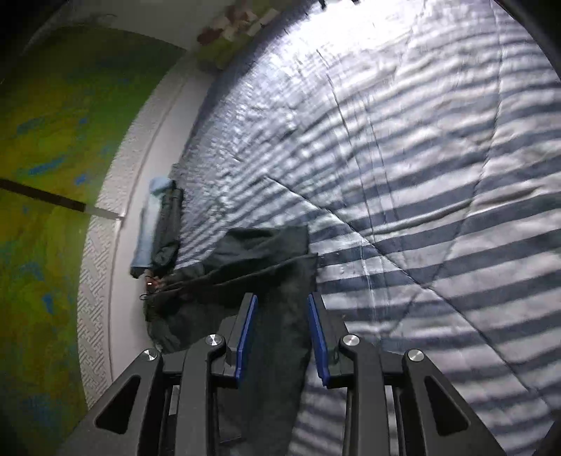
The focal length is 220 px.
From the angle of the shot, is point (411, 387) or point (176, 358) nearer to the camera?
point (411, 387)

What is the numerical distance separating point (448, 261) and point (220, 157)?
47.4 cm

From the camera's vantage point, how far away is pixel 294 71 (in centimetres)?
28.4

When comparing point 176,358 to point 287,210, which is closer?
point 176,358

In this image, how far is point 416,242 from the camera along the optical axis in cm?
11.7

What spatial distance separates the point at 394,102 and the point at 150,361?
9.11 inches

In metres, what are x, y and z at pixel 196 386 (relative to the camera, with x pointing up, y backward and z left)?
(-0.045, -0.052, 0.026)

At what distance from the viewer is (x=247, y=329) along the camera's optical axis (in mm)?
89

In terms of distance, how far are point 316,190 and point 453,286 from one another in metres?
0.141

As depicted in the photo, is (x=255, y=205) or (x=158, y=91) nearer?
(x=255, y=205)

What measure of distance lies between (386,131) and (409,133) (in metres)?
0.022

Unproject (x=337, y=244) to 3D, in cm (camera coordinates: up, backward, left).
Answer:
(-0.3, -16.6, -4.4)

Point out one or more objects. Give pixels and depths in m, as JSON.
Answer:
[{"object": "garment", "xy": [266, 253], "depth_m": 0.217}]

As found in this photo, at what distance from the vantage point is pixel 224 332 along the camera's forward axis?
8.6cm

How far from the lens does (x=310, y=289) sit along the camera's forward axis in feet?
0.567

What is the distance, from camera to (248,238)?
0.836 ft

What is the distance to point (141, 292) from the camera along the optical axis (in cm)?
84.6

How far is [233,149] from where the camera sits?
0.395 metres
